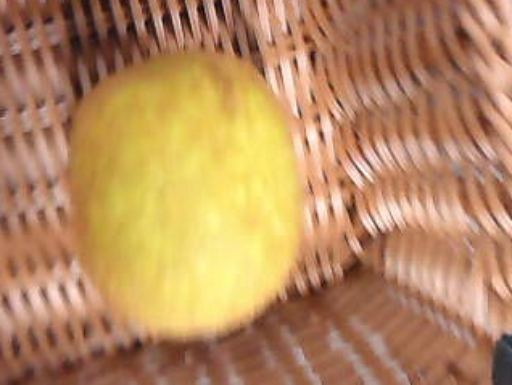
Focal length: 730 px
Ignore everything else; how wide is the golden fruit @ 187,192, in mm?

56 millimeters

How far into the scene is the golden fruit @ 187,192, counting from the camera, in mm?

165 millimeters

